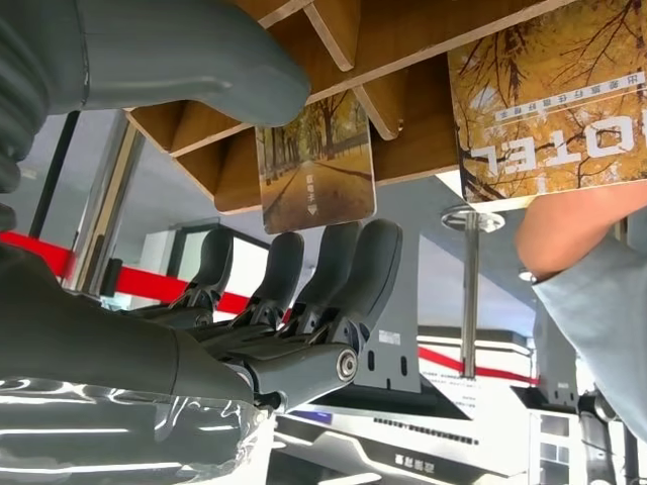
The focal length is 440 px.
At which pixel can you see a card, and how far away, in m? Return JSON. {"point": [316, 167], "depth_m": 0.139}
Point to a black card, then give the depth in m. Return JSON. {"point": null, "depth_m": null}
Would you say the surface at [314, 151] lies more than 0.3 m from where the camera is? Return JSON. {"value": false}
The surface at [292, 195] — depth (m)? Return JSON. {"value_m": 0.145}
